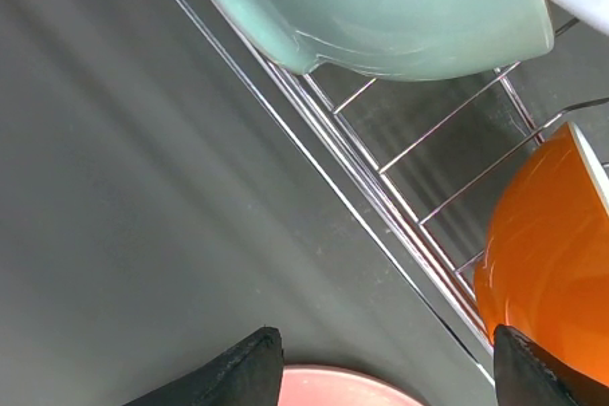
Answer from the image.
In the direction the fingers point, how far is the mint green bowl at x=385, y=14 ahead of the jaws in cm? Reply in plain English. Around 2.7 centimetres forward.
